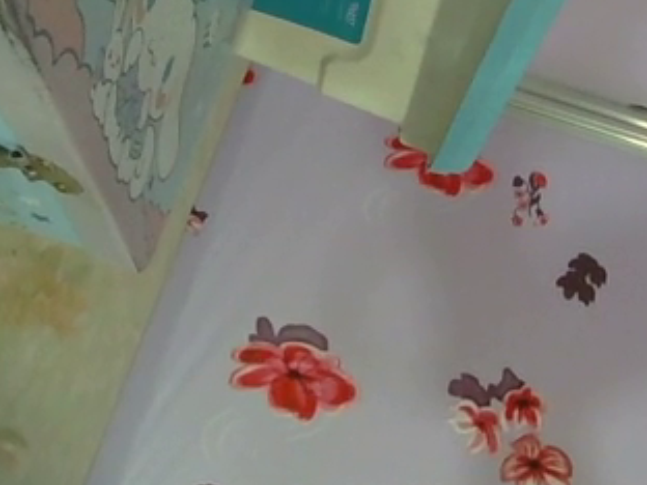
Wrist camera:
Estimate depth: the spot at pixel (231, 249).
80.8 cm
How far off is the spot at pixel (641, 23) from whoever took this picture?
76.7 cm
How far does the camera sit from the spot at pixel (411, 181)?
85.8 cm
